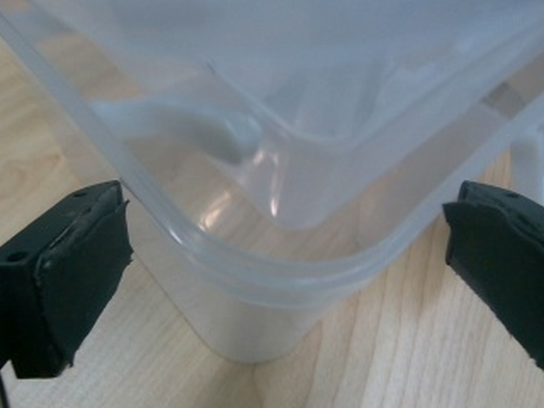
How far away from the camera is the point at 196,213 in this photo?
198 millimetres

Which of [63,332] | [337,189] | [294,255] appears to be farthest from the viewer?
[337,189]

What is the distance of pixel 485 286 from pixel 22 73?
289mm

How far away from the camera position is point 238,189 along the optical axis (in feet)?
0.676

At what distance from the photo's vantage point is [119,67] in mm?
254

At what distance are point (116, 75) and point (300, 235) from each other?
17.0 cm

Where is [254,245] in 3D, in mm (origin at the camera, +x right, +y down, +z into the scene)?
(-9, 21, 189)

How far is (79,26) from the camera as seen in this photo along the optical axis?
26.4 centimetres

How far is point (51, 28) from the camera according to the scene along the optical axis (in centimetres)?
26.6

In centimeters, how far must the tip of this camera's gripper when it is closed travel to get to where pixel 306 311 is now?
8.0

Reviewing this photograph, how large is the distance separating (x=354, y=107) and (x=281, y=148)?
6.6 centimetres

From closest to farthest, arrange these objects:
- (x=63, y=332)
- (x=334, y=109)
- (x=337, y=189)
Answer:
(x=63, y=332)
(x=337, y=189)
(x=334, y=109)

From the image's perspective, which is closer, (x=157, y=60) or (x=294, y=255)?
(x=294, y=255)

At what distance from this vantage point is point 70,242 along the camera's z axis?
0.220 ft

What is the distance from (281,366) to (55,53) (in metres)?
0.256

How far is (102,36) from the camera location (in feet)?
0.863

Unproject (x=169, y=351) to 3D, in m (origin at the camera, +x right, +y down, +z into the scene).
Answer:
(-0.044, 0.063, 0.157)

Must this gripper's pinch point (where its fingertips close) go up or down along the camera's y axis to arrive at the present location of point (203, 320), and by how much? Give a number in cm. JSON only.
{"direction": "down", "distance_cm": 5.0}

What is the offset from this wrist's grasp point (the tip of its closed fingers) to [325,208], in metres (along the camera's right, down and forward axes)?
(0.023, 0.000, 0.092)

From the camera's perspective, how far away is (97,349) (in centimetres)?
15.3

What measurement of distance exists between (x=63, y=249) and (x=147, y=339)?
0.107 m

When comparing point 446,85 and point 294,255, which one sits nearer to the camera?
point 294,255

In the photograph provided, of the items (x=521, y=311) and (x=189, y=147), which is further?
(x=189, y=147)

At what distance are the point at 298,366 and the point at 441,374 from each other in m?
0.065

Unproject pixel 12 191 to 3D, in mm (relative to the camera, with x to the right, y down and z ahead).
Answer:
(-139, -7, 191)

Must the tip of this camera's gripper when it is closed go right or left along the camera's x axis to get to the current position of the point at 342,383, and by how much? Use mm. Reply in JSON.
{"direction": "right", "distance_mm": 24}

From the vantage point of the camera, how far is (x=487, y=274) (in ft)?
0.268
